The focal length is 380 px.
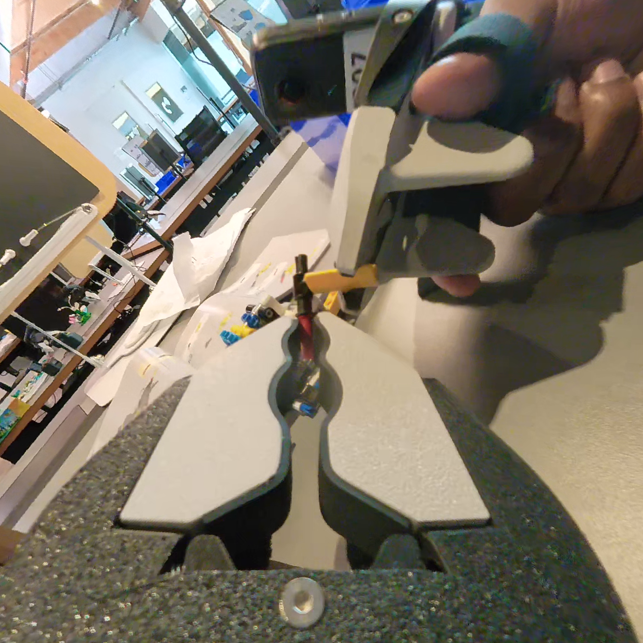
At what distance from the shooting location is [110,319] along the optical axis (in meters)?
1.577

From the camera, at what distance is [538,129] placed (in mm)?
146

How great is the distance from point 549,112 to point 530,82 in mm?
22

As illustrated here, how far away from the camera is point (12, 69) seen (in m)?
4.703

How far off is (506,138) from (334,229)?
2.45 inches

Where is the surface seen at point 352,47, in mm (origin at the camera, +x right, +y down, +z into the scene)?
(15, -140, 205)

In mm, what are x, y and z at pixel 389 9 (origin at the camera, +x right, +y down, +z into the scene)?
(23, -110, 143)

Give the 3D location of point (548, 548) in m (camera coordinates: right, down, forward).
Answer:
(0.036, 0.036, 0.059)

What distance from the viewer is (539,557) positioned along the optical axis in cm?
5.7

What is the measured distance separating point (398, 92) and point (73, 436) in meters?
0.519

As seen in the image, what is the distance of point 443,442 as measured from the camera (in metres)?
0.078

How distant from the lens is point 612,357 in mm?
144

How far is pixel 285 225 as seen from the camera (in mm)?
470

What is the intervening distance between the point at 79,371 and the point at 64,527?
6.202 ft

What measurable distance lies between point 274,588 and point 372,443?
0.035 m

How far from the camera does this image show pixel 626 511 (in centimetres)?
11.2

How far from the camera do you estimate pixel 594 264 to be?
17.5 centimetres
